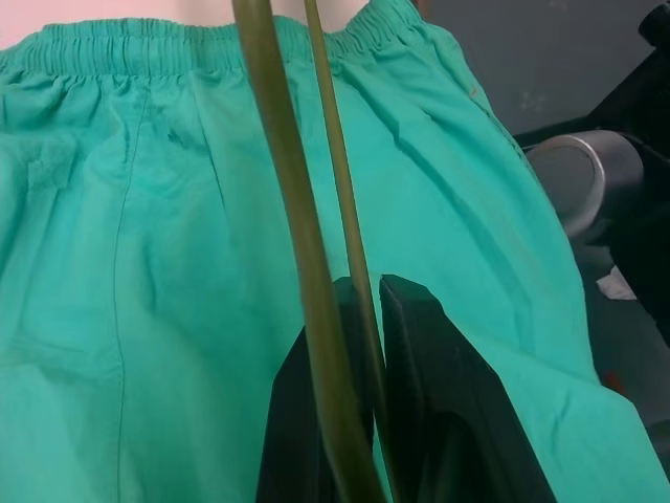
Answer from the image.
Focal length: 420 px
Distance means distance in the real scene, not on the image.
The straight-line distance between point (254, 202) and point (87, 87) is 116 millimetres.
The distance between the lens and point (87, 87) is 212 millimetres.
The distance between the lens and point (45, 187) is 190 millimetres.
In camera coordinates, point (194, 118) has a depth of 202 millimetres.
